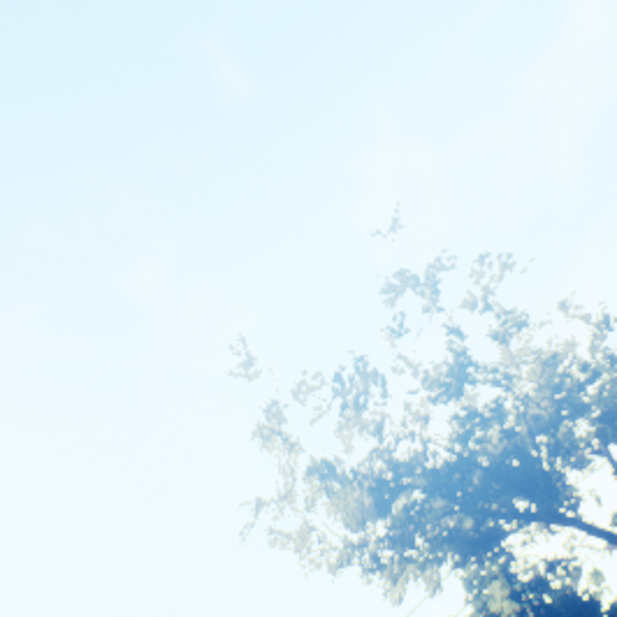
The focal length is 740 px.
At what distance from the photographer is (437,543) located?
19.6m

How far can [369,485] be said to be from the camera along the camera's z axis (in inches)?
938

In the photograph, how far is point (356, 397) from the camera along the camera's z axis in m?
22.2

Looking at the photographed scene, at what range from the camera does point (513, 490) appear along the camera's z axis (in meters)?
25.7
